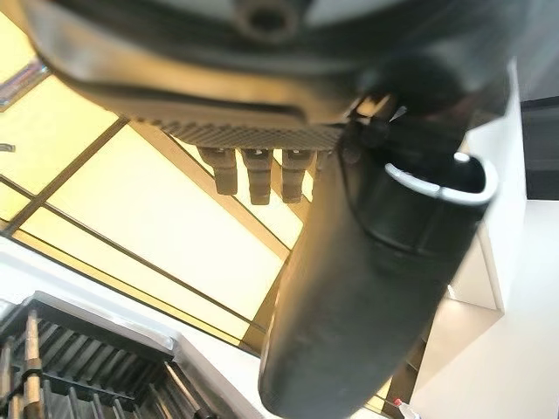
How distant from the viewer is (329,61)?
49 millimetres

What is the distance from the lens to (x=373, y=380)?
0.260 feet

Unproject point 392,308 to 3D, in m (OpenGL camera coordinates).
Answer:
(0.024, -0.020, -0.062)

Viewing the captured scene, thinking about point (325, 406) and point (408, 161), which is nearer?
point (408, 161)

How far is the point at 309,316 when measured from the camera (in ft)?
0.234

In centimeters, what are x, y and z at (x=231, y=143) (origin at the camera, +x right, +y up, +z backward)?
(-1.9, 2.4, -8.1)

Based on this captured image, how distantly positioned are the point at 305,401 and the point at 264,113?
9.1 centimetres

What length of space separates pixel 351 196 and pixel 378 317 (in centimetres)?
3.2

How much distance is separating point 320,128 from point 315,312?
0.048 metres

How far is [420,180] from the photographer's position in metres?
0.050

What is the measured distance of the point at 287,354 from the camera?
83mm

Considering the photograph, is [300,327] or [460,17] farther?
[300,327]

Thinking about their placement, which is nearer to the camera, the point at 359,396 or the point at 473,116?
the point at 473,116

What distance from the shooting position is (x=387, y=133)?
5.5cm

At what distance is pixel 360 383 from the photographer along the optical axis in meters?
0.082

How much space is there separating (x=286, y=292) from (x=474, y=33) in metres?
0.067

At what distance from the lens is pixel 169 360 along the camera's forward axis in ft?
1.685

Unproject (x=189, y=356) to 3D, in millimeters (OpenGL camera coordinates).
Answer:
(-193, -254, -505)

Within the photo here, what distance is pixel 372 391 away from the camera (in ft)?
0.271

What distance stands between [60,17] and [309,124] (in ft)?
0.162

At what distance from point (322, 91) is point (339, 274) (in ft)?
0.130
